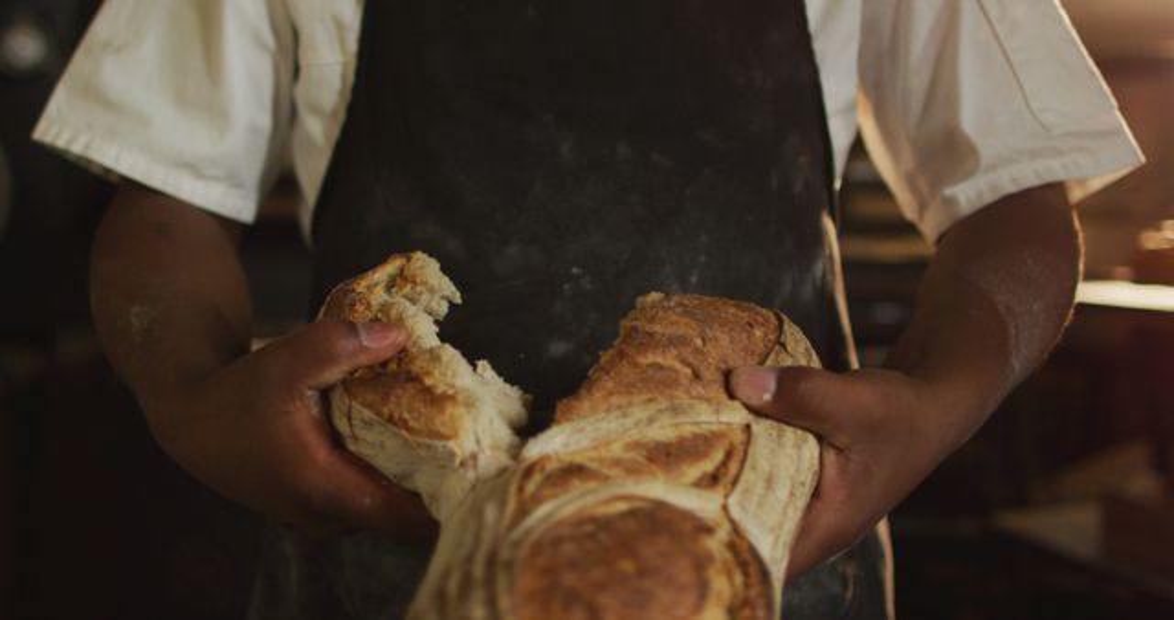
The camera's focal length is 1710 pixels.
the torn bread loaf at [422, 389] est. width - 9 cm
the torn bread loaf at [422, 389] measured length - 13 cm
